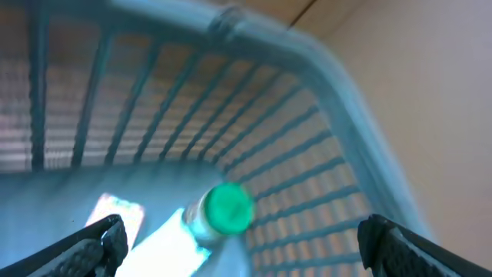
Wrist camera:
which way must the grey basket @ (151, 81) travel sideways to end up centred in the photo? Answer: Right.
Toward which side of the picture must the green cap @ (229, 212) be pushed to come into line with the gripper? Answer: Right.
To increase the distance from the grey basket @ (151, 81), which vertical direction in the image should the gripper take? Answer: Down.
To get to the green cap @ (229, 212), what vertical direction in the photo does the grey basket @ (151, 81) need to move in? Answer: Down.
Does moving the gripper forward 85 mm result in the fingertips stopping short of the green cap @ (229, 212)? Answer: Yes.
